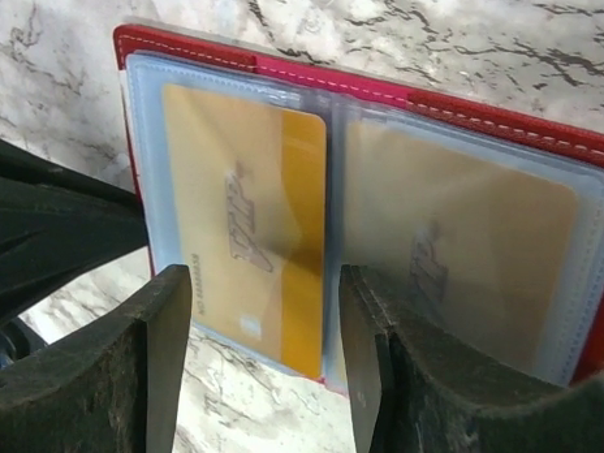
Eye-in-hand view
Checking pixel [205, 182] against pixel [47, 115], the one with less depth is pixel [205, 182].
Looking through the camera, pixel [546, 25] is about 10.4 cm away.
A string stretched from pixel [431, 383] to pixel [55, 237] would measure 14.9 cm.
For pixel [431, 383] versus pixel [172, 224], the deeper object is pixel [172, 224].
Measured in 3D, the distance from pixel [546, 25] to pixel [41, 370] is 10.4 cm.
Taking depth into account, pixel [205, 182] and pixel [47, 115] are 10.5 cm apart.
